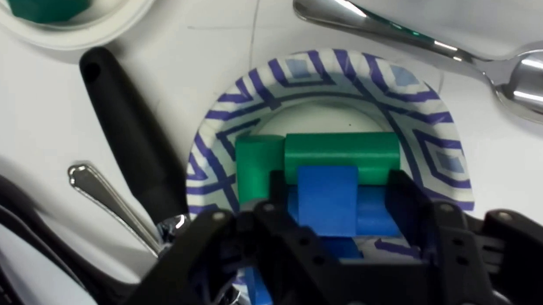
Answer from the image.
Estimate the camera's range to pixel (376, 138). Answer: 15.8 cm
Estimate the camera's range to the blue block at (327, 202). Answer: 15.0 cm
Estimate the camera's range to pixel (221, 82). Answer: 20.0 cm
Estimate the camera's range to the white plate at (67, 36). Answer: 19.6 cm
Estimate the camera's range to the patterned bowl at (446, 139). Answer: 15.0 cm
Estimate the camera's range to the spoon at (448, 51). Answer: 17.5 cm
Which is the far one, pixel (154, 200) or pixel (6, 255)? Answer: pixel (6, 255)
